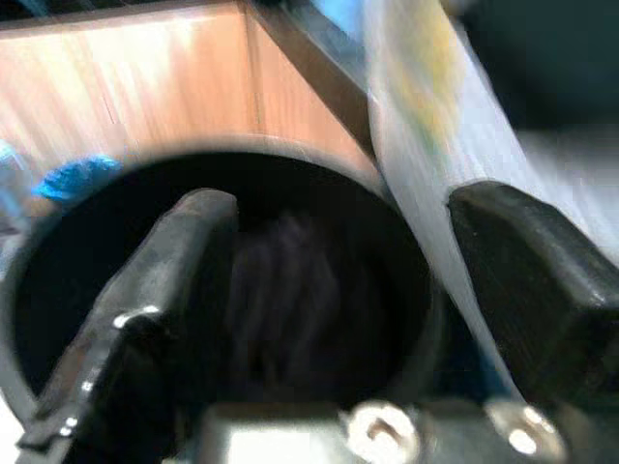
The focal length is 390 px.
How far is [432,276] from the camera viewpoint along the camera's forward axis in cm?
23.8

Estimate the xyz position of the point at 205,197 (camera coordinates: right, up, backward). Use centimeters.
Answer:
(-2.1, 0.5, -8.2)

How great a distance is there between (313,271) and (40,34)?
2.895 feet

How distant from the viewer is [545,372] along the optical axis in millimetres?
65

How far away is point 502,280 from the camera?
0.253 feet

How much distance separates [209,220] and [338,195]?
0.269m

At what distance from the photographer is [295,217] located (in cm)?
36.8

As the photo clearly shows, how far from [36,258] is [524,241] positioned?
0.311 m

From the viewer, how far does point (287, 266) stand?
0.962 feet

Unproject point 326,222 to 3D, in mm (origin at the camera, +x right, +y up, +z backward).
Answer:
(17, -1, -350)

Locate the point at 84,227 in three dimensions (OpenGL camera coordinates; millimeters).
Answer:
(-178, -5, -313)

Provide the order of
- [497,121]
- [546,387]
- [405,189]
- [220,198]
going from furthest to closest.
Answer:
1. [405,189]
2. [497,121]
3. [220,198]
4. [546,387]

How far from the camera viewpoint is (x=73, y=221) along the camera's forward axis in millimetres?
304

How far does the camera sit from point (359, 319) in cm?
27.9

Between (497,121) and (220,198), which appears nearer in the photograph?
(220,198)

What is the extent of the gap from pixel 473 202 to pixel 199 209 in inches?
2.38

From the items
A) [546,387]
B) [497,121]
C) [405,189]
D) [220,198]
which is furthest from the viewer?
[405,189]

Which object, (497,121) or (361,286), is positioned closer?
(497,121)

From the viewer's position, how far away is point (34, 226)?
279 mm

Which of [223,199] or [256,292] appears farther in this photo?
[256,292]

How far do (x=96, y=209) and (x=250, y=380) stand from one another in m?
0.188

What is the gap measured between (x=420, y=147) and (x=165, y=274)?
18.7cm

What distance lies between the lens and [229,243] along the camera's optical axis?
84 millimetres
